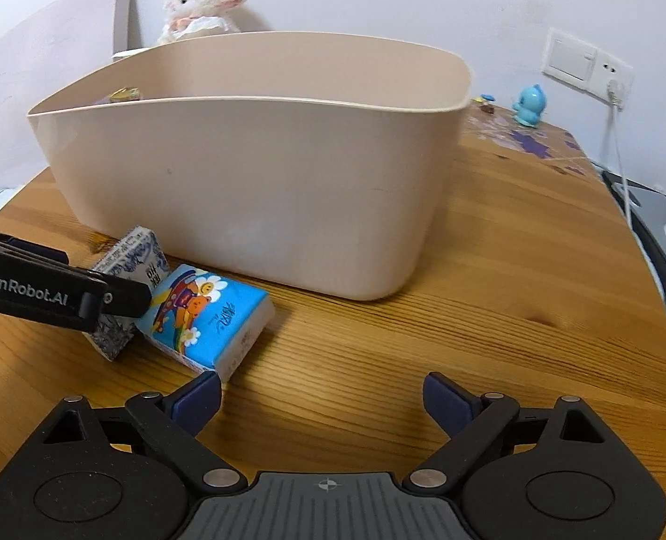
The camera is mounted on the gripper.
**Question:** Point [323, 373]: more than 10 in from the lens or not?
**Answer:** no

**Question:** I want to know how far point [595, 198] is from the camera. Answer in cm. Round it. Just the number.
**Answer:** 33

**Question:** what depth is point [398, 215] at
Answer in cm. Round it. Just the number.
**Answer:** 15

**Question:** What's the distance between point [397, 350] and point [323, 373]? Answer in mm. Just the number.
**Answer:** 42

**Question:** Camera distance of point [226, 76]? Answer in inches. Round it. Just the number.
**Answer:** 12

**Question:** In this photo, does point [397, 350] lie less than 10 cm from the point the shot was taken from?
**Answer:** no

